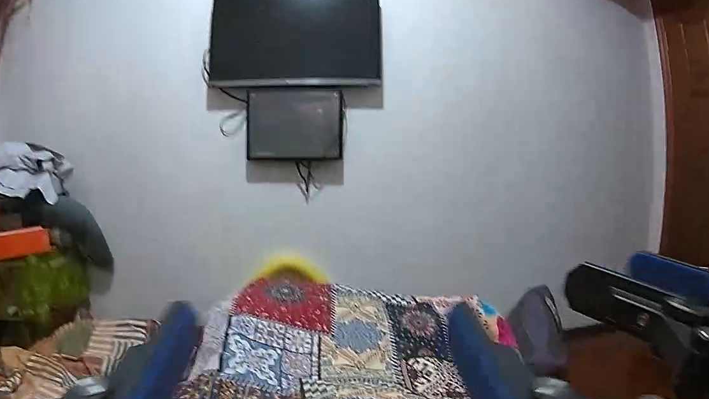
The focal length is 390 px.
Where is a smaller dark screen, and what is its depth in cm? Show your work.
Position in the image: (295, 124)
Edges: (247, 124), (341, 124)
Size in pixels = 341 − 247 = 94 px
True size ≈ 38.9 cm
Depth = focal length × true size / size in pixels = 390 × 38.9 / 94 = 161.4 cm
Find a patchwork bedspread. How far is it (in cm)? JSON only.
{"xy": [295, 368], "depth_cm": 79.2}
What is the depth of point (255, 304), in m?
0.93
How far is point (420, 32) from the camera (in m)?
1.61
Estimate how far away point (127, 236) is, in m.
1.70
